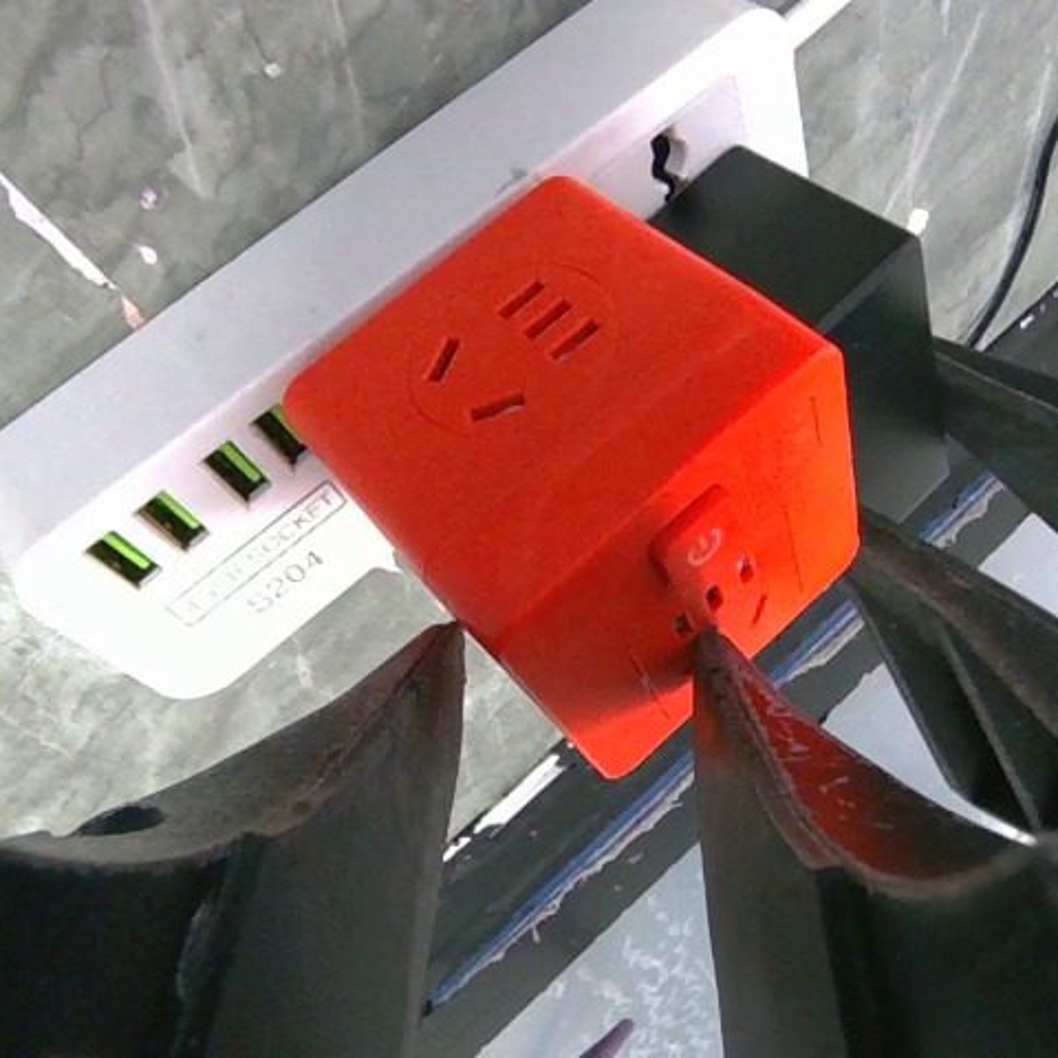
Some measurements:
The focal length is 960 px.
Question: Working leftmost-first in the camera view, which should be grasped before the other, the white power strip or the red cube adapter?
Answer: The white power strip

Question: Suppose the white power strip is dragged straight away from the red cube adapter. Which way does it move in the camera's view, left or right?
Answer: Left

